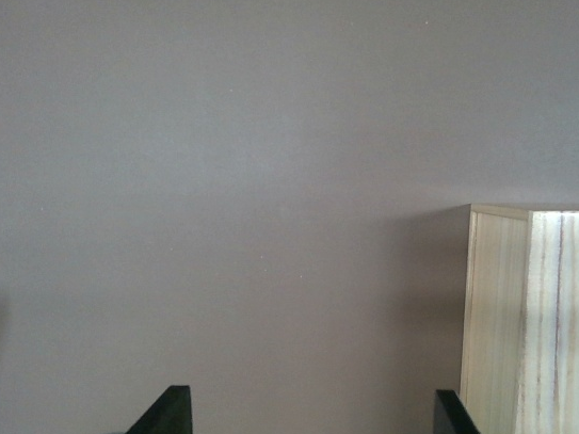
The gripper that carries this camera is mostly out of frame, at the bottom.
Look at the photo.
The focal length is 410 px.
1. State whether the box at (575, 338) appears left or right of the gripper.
Right.
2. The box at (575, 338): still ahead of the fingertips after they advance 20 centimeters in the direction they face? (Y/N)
Y.
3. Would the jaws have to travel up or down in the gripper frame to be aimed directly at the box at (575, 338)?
Down.
